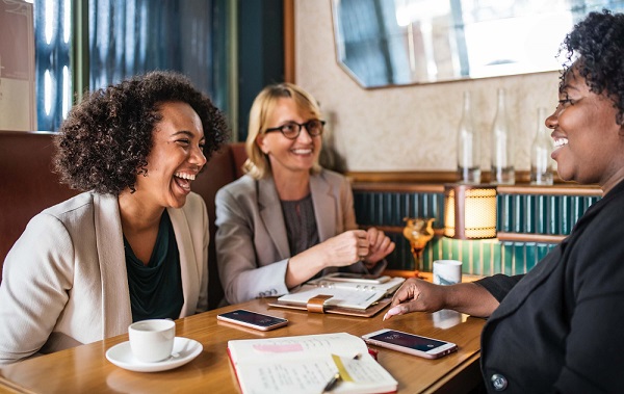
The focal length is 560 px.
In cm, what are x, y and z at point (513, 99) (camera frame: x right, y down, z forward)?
(101, -49, 282)

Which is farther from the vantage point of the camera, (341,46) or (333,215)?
(341,46)

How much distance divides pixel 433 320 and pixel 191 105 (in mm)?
1119

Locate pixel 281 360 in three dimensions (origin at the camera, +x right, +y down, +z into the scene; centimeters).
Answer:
(-6, 34, 118)

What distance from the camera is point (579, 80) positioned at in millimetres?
1229

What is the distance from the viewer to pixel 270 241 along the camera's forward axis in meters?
2.36

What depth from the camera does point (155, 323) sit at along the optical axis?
125 cm

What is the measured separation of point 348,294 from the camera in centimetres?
185

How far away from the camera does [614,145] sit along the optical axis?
1181mm

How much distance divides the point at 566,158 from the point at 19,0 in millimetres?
2074

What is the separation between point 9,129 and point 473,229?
6.26 ft

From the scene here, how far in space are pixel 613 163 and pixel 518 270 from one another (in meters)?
1.51

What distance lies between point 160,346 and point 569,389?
805 mm

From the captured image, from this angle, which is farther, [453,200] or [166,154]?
[453,200]

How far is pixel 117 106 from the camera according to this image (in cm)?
180

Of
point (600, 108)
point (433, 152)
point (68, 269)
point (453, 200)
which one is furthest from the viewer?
point (433, 152)

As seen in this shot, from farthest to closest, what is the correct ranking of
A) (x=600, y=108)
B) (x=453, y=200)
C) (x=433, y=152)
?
(x=433, y=152) → (x=453, y=200) → (x=600, y=108)

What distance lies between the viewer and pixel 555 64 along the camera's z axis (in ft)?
8.82

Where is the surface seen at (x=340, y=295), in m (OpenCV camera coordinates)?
(0.09, 0.32, 1.83)

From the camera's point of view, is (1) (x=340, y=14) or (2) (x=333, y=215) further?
(1) (x=340, y=14)

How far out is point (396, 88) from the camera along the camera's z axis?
315 centimetres

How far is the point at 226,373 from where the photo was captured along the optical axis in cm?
118

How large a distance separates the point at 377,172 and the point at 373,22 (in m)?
0.85
